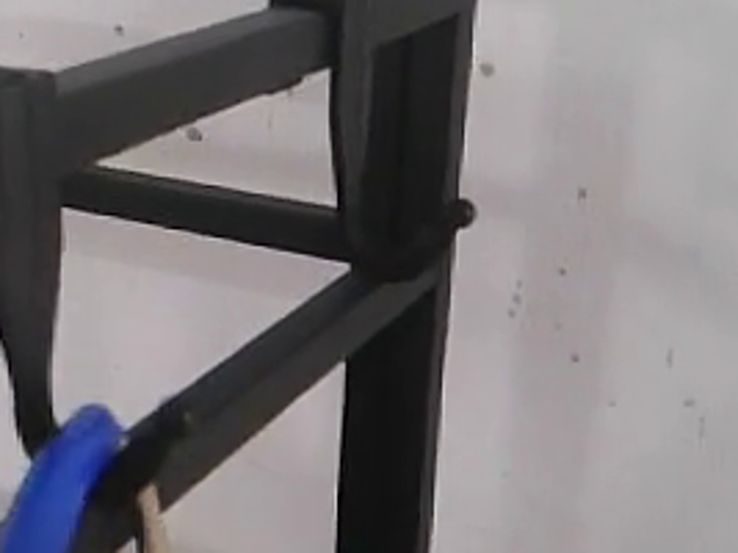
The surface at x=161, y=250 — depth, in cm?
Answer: ~42.5 centimeters
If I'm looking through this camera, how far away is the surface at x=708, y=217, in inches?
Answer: ~14.1 inches
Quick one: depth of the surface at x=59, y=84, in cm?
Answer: ~16.8 centimeters
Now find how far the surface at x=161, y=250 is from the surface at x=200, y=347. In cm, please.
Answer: ~3.3 centimeters
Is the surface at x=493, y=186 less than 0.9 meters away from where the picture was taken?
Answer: yep
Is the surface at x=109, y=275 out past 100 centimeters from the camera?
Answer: nope
